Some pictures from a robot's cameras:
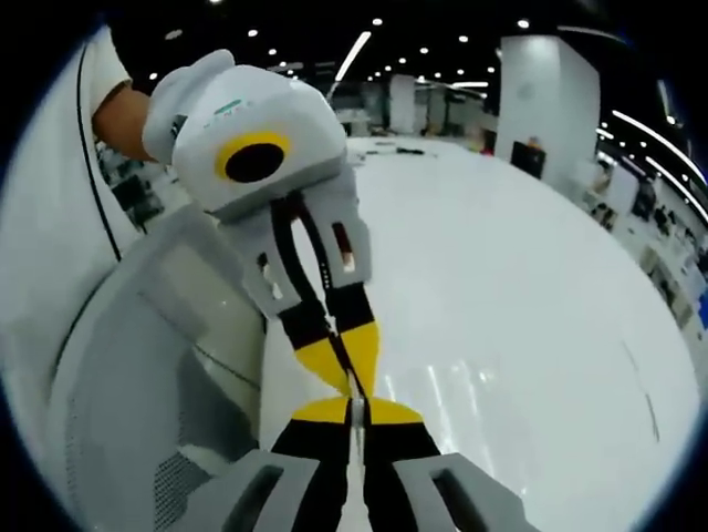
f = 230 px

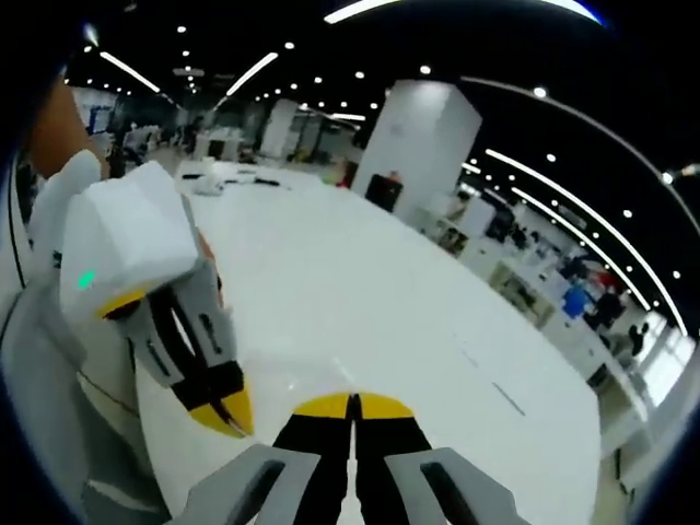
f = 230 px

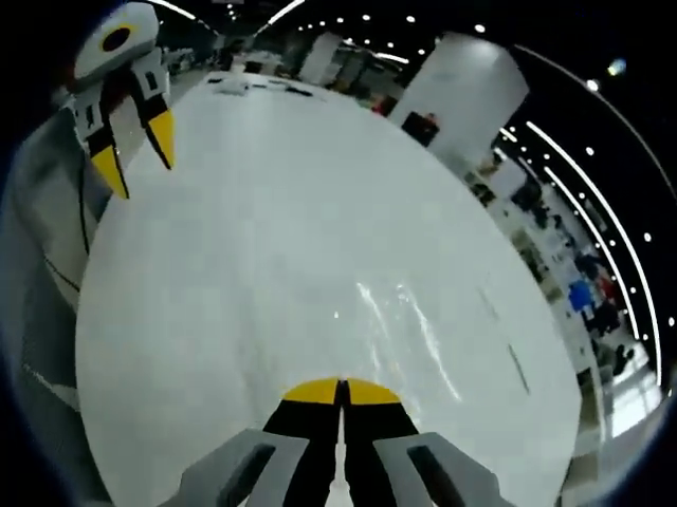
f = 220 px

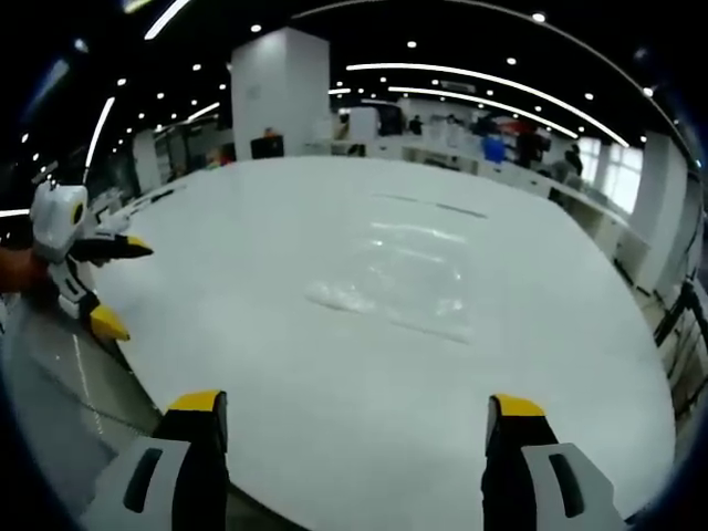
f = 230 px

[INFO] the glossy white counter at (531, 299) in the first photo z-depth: 284 mm
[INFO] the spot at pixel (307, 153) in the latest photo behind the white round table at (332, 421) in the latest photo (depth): 2375 mm
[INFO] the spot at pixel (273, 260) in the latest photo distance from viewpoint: 311 mm
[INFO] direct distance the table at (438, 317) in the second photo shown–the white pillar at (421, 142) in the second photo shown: 2375 mm
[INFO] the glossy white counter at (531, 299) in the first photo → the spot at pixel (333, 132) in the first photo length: 357 mm
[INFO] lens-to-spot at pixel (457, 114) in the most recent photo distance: 3796 mm
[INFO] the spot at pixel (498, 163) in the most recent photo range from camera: 1829 mm
